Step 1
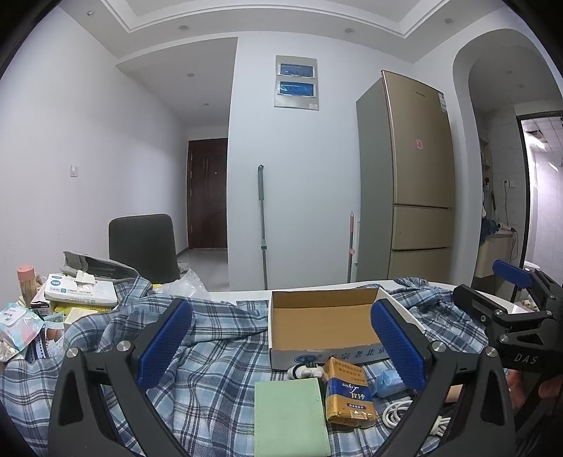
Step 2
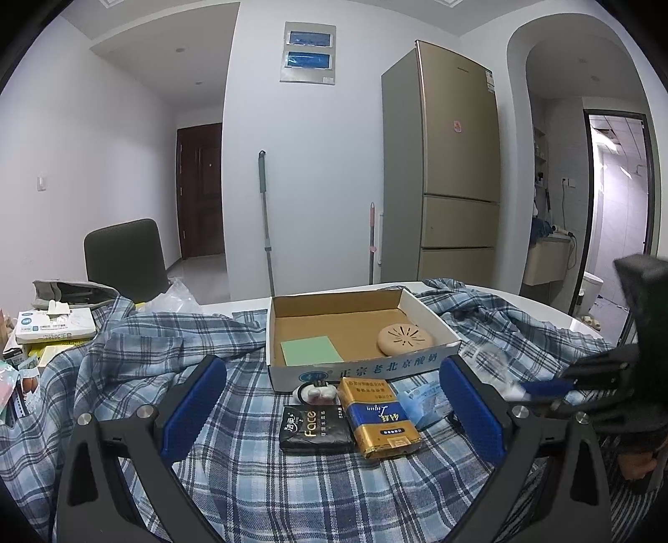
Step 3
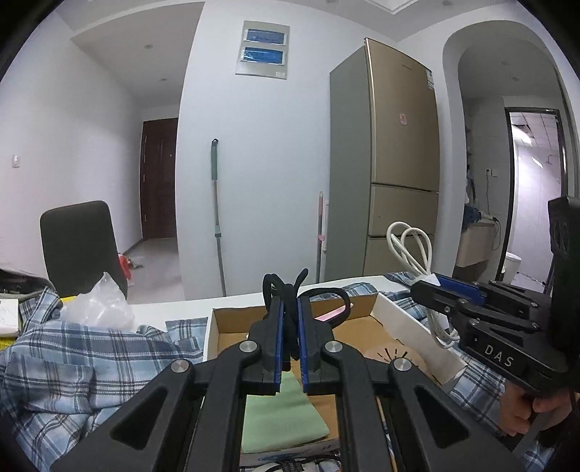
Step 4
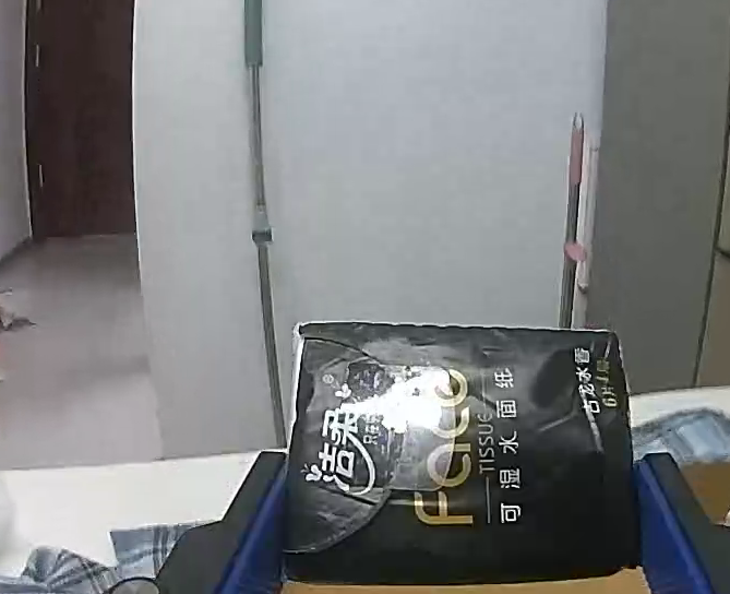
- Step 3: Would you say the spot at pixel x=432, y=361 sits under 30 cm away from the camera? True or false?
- True.
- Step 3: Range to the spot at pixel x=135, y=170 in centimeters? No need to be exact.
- The camera is 295 cm from the spot at pixel x=135, y=170.
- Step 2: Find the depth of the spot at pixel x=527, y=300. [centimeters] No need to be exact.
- 52 cm from the camera.
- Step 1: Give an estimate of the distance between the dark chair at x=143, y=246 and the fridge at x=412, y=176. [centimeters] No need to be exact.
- Best guess: 144 cm.
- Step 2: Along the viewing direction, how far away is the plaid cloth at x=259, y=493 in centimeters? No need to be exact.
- 15 cm, roughly.
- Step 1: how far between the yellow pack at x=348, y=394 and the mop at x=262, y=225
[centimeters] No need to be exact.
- Best guess: 133 cm.
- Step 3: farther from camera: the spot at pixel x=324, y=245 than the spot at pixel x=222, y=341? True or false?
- True.
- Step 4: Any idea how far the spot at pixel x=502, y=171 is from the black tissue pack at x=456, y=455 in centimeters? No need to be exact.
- Roughly 129 cm.
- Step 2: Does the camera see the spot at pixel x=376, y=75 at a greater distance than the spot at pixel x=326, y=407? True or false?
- True.
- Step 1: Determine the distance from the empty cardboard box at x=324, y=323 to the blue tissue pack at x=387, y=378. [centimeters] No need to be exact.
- That's roughly 19 cm.
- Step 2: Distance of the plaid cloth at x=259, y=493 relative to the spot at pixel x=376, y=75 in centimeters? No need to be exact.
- It comes to 186 cm.
